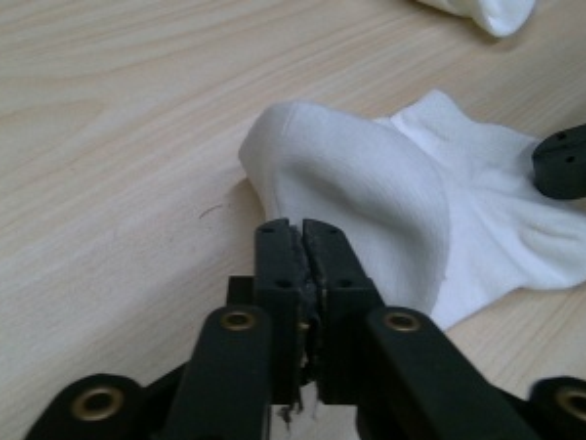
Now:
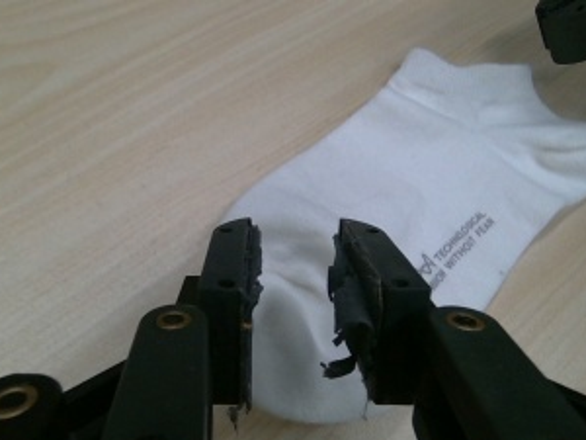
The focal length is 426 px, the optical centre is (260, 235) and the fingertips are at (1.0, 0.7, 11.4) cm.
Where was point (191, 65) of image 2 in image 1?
[244, 113]
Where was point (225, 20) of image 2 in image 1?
[277, 62]
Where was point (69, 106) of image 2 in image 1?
[118, 152]
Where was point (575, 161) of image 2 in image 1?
[558, 248]
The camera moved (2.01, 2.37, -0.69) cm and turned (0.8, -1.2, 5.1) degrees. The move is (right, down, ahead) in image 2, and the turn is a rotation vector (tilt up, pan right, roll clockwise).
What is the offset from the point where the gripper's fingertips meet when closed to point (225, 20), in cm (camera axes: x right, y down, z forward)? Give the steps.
Match in image 1: (277, 62)
Lens distortion: small
With the camera's turn undone = (277, 62) rotated by (-0.8, 1.2, -5.1) degrees = (271, 68)
Shift in y = 68 - 20 = 48 px
Pixels from centre = 68 - 235 = -167 px
Depth = (focal length * move down - pixels from centre * move ahead) / shift = (426 * 2.37 - (-167) * (-0.69)) / 48 = (1009.62 - 115.23) / 48 = 894.39 / 48 = 18.6 cm
Right of the camera = (x - centre x) * depth / focal length = (225 - 260) * 18.6 / 426 = -1.5 cm
Down from the camera = (y - centre y) * depth / focal length = (20 - 235) * 18.6 / 426 = -9.4 cm
From the fingertips = (right, down, depth) - fingertips = (-1.5, -9.4, 18.6) - (1.0, 0.7, 11.4) = (-2.5, -10.1, 7.2) cm
Between the fingers? no
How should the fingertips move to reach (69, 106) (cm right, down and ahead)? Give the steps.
Match in image 1: (118, 152)
Lens distortion: small
With the camera's turn undone = (118, 152) rotated by (-0.8, 1.2, -5.1) degrees = (122, 171)
Shift in y = 171 - 106 = 65 px
Pixels from centre = 171 - 235 = -64 px
Depth = (focal length * move down - pixels from centre * move ahead) / shift = (426 * 2.37 - (-64) * (-0.69)) / 65 = (1009.62 - 44.16) / 65 = 965.46 / 65 = 14.9 cm
Right of the camera = (x - centre x) * depth / focal length = (69 - 260) * 14.9 / 426 = -6.7 cm
Down from the camera = (y - centre y) * depth / focal length = (106 - 235) * 14.9 / 426 = -4.5 cm
From the fingertips = (right, down, depth) - fingertips = (-6.7, -4.5, 14.9) - (1.0, 0.7, 11.4) = (-7.7, -5.2, 3.5) cm
Between the fingers? no
